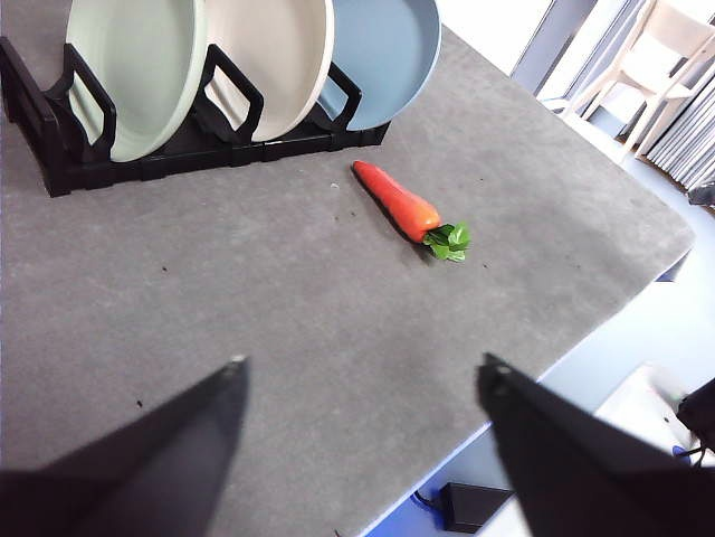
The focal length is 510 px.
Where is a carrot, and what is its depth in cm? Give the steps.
Pixel: (416, 215)
Edges: (399, 226), (418, 196)
Size in the image = sqrt((418 - 399)^2 + (226 - 196)^2) = 36 px
Actual size: about 4.1 cm
Distance from the camera = focal length * actual size / size in the image = 510 * 4.1 / 36 = 58.1 cm
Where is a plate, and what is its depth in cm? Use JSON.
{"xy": [142, 47], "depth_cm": 46.7}
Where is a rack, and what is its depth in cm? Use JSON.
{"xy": [205, 144], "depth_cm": 53.4}
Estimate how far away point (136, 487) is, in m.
0.08
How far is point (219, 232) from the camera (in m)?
0.47
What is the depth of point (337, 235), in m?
0.53
